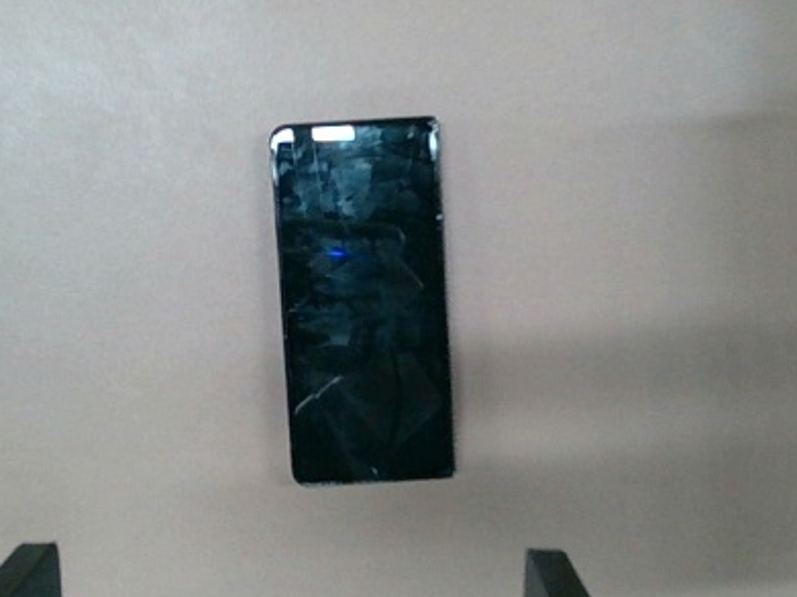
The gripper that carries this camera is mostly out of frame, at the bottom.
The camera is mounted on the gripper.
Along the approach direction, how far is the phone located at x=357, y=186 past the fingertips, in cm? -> 18.4cm.
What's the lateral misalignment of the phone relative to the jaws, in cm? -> Right 1.5cm.
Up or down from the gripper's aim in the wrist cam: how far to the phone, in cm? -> Up 8.0cm.
